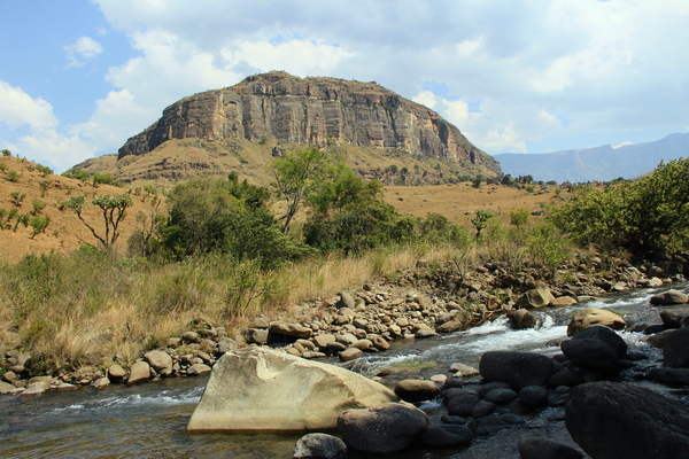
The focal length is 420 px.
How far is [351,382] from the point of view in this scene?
18.4 feet

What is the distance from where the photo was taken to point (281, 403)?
18.1 ft

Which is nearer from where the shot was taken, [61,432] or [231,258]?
[61,432]

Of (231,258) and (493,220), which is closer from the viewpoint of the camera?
(231,258)

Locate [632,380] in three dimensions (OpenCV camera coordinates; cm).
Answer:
(385, 202, 561)

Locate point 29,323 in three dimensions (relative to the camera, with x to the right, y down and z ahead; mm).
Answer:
(-6913, 2052, 9203)

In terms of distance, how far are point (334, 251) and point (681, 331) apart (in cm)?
1275

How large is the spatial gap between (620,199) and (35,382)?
2072 cm

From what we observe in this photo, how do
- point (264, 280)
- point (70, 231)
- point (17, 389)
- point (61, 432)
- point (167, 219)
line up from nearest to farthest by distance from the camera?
1. point (61, 432)
2. point (17, 389)
3. point (264, 280)
4. point (167, 219)
5. point (70, 231)

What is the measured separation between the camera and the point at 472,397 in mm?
5457

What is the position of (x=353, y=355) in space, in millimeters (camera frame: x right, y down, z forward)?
(182, 2662, 8883)

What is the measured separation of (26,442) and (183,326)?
4458mm

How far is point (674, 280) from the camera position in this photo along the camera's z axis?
15227 mm

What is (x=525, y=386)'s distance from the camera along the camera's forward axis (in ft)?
18.9

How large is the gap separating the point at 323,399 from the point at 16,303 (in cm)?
844

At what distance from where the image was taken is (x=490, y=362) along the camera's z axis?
629cm

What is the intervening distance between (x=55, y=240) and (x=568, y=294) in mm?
23441

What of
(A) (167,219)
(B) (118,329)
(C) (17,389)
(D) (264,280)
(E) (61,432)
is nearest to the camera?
(E) (61,432)

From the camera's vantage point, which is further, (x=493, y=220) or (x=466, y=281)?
(x=493, y=220)

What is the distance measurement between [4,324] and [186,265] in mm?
4127

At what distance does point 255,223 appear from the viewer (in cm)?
1438

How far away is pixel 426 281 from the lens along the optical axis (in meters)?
13.7

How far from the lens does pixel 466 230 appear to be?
18.8m
